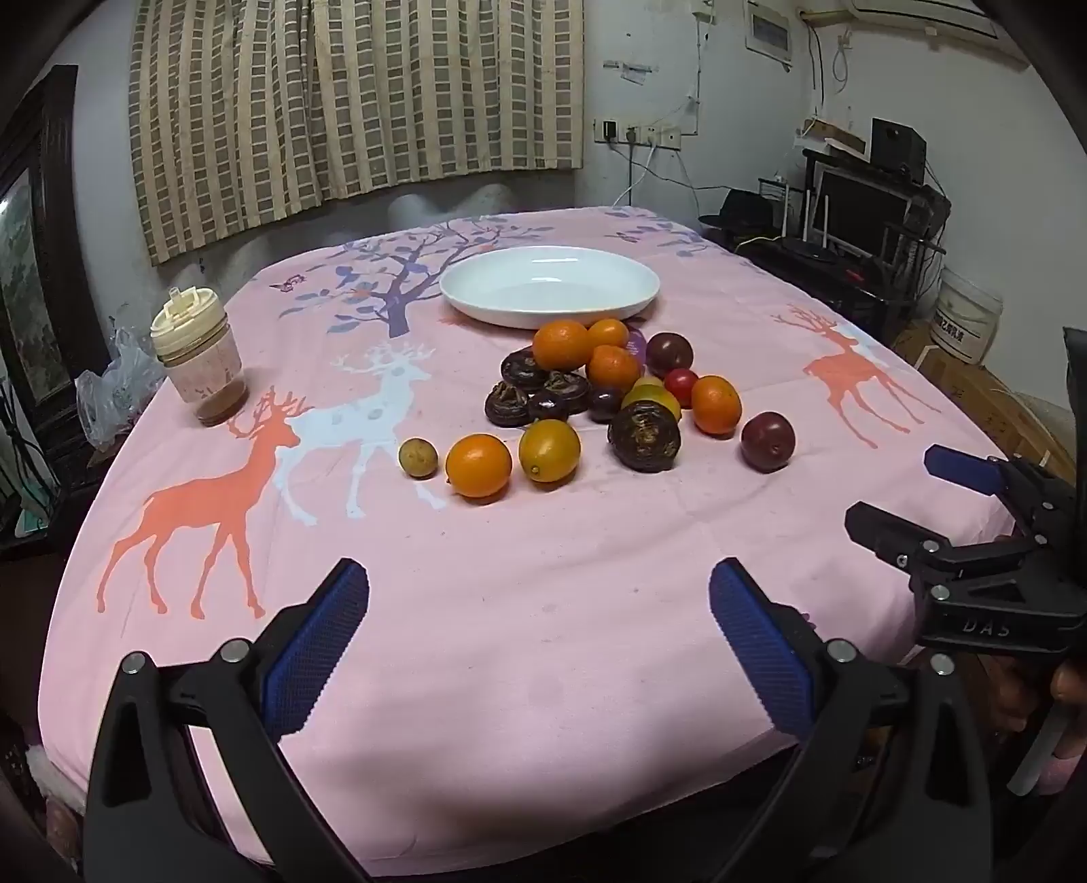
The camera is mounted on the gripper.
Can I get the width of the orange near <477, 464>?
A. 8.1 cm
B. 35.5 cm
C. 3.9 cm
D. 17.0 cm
C. 3.9 cm
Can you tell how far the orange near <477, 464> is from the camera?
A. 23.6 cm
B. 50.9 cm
A. 23.6 cm
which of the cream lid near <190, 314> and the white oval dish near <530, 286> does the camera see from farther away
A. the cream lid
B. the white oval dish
B. the white oval dish
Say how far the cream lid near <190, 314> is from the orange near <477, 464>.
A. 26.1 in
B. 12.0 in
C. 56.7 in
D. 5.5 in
B. 12.0 in
